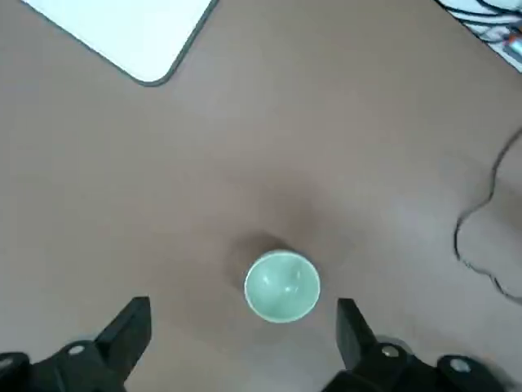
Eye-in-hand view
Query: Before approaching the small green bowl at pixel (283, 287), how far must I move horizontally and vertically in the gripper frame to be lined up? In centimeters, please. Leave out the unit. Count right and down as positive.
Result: (+3.8, +14.4)
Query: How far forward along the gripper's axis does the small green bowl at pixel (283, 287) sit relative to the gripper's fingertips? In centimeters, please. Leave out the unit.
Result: 36.9
